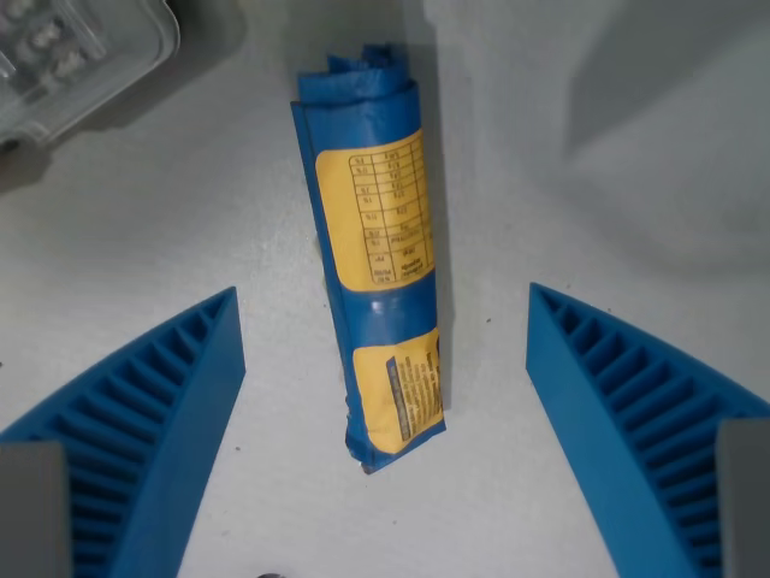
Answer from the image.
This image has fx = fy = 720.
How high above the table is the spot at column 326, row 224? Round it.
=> Its height is 2 cm.
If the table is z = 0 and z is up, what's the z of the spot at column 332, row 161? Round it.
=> It's 3 cm up.
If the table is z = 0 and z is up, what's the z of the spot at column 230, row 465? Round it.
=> Its height is 0 cm.
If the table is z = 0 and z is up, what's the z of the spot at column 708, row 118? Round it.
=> Its height is 0 cm.
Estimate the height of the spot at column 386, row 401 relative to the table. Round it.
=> Its height is 3 cm.
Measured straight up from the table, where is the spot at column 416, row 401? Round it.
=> It's 3 cm up.
